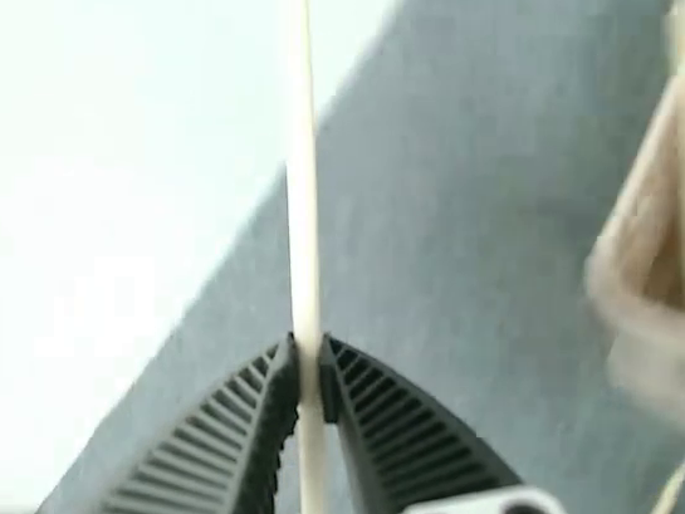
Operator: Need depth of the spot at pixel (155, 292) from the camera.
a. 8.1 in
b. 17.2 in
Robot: b.
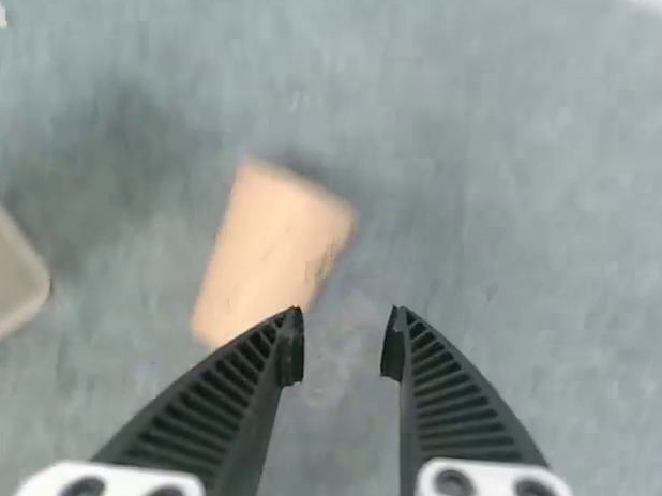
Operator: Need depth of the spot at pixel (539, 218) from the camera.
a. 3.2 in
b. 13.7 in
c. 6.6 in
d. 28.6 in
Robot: b.
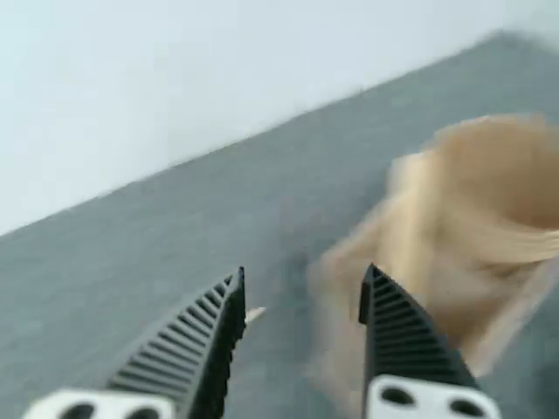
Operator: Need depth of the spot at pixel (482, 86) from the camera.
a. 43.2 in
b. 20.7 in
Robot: b.
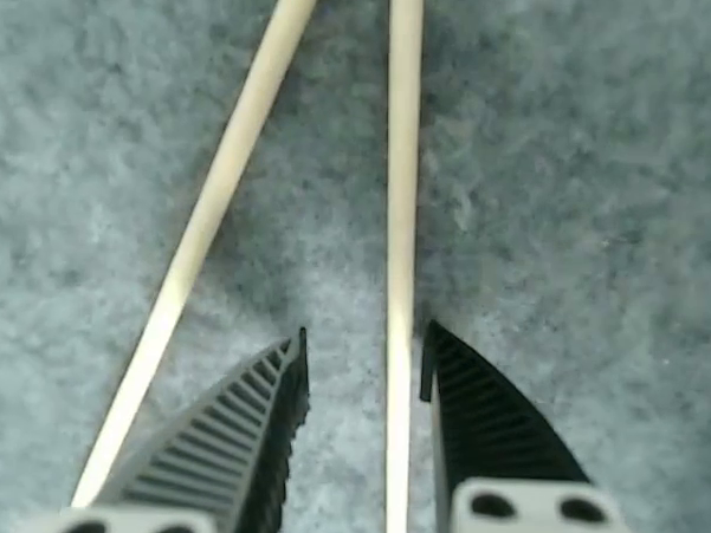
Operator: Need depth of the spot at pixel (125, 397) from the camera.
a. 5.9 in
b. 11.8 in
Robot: a.
